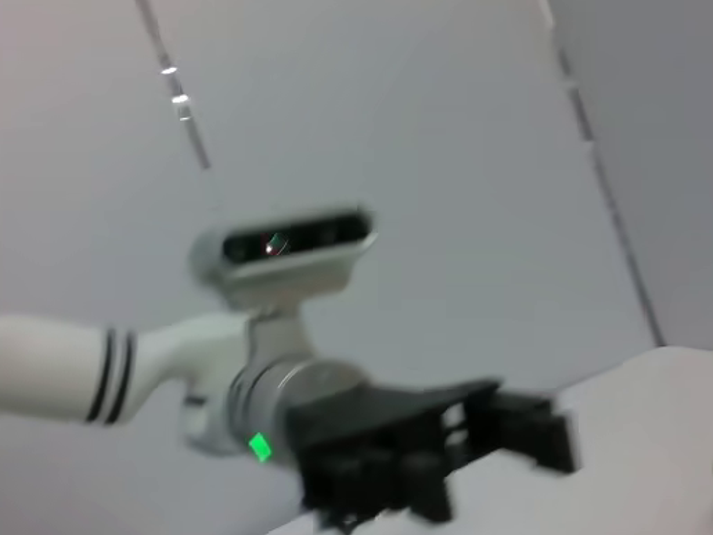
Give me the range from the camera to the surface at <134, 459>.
about 831 mm
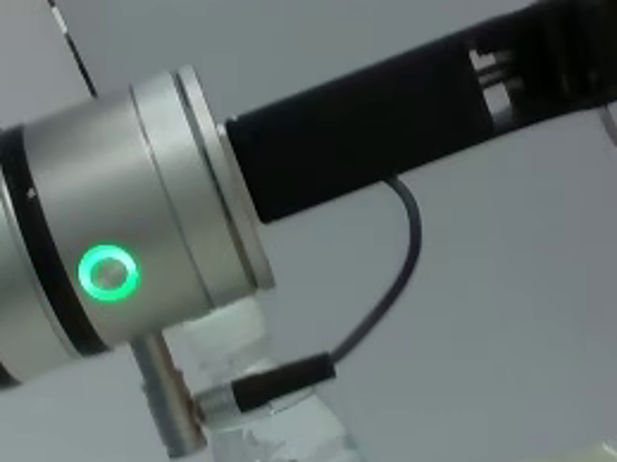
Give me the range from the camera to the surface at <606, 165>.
about 700 mm
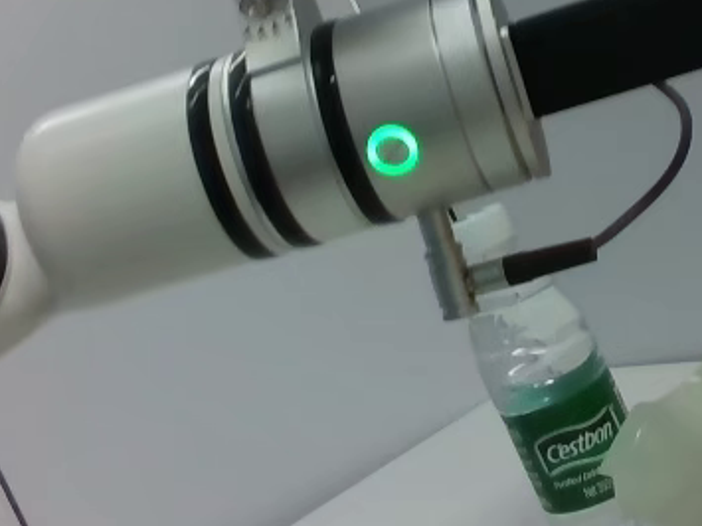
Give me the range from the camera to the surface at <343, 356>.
about 966 mm
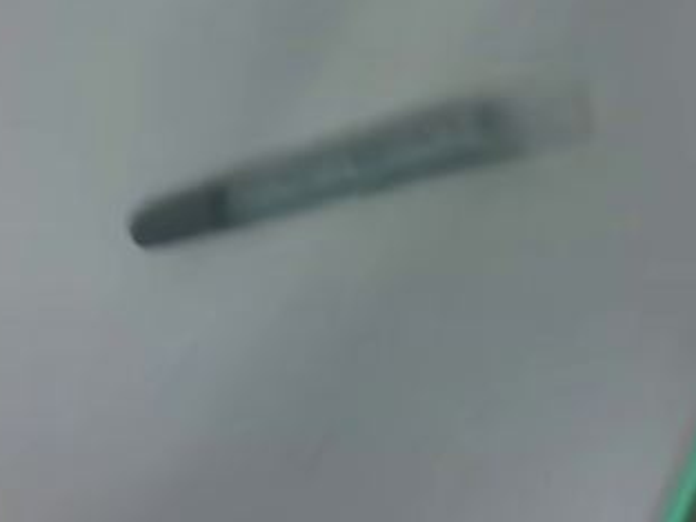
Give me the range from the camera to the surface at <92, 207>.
about 379 mm
